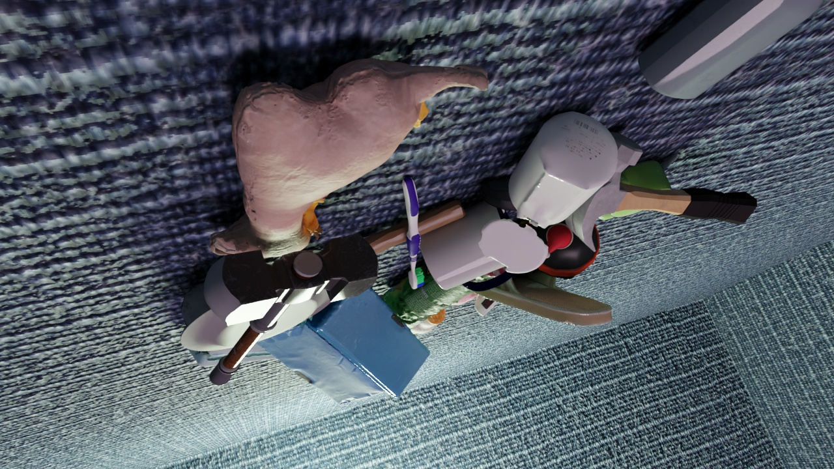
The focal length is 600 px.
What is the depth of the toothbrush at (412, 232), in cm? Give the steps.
Edge pixels: (409, 176), (416, 289)
True size across the view ≈ 12.0 cm
Size in pixels = √((416 − 409)² + (289 − 176)²) = 113 px
Depth = focal length × true size / size in pixels = 600 × 12.0 / 113 = 63.7 cm
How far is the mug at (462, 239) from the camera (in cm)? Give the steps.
Edge pixels: (421, 252), (500, 218)
True size across the view ≈ 10.1 cm
Size in pixels = √((500 − 421)² + (252 − 218)²) = 86 px
Depth = focal length × true size / size in pixels = 600 × 10.1 / 86 = 70.5 cm
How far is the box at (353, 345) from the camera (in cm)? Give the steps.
Edge pixels: (321, 311), (399, 396)
True size across the view ≈ 15.9 cm
Size in pixels = √((399 − 321)² + (396 − 311)²) = 115 px
Depth = focal length × true size / size in pixels = 600 × 15.9 / 115 = 83.0 cm
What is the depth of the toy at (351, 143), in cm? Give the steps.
Edge pixels: (215, 254), (432, 65)
True size across the view ≈ 21.8 cm
Size in pixels = √((432 − 215)² + (254 − 65)²) = 288 px
Depth = focal length × true size / size in pixels = 600 × 21.8 / 288 = 45.4 cm
